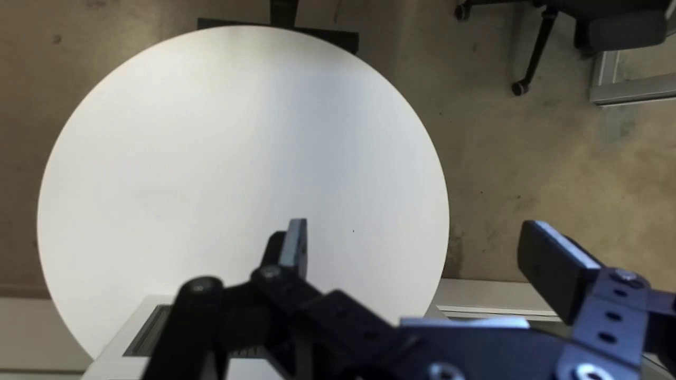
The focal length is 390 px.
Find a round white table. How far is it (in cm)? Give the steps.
Pixel: (238, 159)
Endpoints: (37, 232), (433, 147)
Apparent span = √((433 − 37)² + (232 − 147)²) = 405 px
True span ≈ 86.4 cm
Distance = focal length × true span ÷ apparent span = 390 × 86.4 ÷ 405 = 83.2 cm
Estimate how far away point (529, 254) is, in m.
0.15
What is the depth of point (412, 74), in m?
1.61
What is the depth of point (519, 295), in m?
1.52
